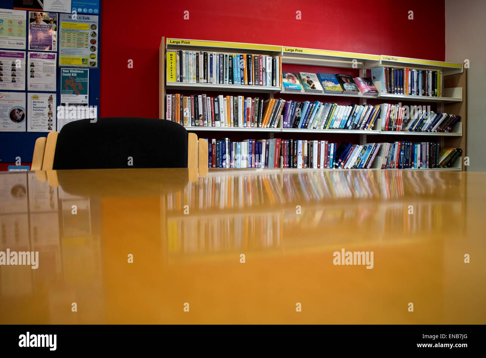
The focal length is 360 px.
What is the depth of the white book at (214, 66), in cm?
320.7
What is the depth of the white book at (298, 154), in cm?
349.6
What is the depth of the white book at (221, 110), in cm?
325.0
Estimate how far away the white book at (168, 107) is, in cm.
313.7
